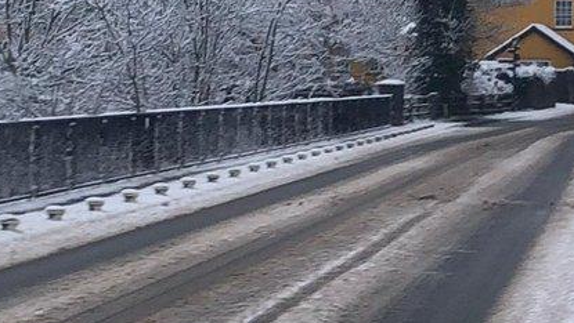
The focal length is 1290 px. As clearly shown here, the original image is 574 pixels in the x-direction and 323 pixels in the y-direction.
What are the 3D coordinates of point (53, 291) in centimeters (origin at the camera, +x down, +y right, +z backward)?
(122, -218, -1198)

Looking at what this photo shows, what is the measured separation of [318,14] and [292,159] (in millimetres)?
18244

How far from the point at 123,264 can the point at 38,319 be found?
3.21 meters

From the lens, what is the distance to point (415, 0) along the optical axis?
176ft

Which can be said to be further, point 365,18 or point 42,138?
point 365,18

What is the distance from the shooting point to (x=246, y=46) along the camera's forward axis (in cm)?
4342

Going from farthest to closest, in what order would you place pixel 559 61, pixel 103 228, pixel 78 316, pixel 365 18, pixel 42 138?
pixel 559 61, pixel 365 18, pixel 42 138, pixel 103 228, pixel 78 316

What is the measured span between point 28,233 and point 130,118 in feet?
26.5

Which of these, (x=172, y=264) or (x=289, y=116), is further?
(x=289, y=116)

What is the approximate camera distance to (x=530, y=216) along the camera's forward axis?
19.0 meters

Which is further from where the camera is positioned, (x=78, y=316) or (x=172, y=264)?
(x=172, y=264)

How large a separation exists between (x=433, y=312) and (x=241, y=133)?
19.7 meters

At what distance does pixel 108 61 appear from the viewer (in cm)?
3507

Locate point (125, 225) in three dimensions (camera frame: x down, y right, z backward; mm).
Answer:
(869, -2183, -17343)

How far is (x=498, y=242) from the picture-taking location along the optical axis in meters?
16.1

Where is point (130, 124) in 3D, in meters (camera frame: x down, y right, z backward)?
(-0.69, -2.96, -24.32)

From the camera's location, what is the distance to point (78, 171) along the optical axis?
22.1m

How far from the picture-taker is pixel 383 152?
33.4m

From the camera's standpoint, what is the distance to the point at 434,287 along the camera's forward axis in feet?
41.1

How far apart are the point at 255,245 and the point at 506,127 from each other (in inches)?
1367

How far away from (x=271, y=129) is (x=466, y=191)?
11089 millimetres

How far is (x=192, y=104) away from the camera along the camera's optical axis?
4004 cm

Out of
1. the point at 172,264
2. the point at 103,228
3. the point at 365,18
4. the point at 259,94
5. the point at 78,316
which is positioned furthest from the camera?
the point at 365,18
